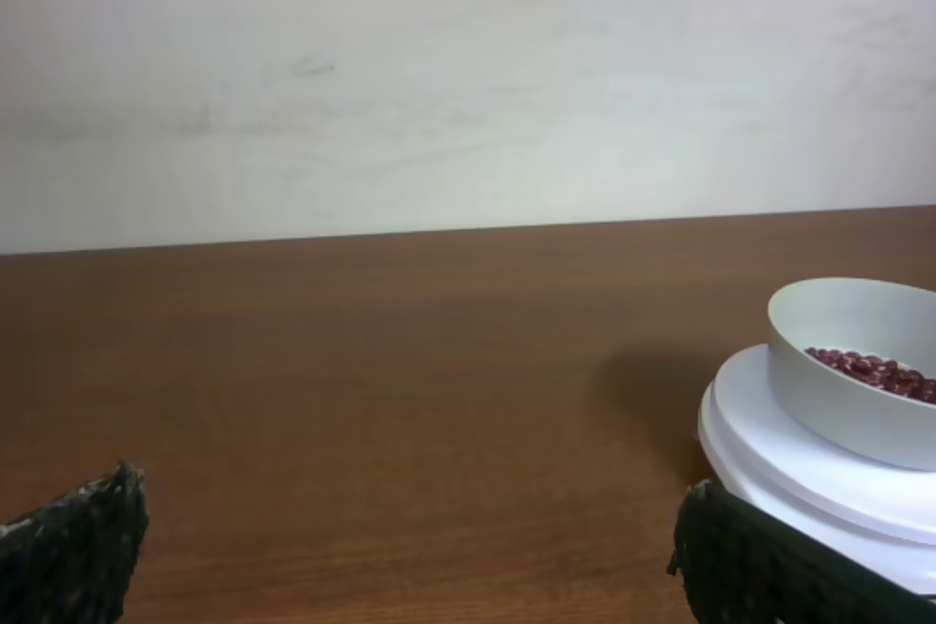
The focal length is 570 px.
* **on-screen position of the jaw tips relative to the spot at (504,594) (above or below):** Above
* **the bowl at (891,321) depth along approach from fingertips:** 21.9 cm
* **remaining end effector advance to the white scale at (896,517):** 11.3 cm
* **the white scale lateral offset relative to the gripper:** Right: 21.0 cm
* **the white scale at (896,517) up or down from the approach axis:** Down
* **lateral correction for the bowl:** Right
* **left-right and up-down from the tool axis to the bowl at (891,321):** Right: 27.1 cm, down: 7.8 cm
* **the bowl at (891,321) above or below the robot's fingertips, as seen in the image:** Above
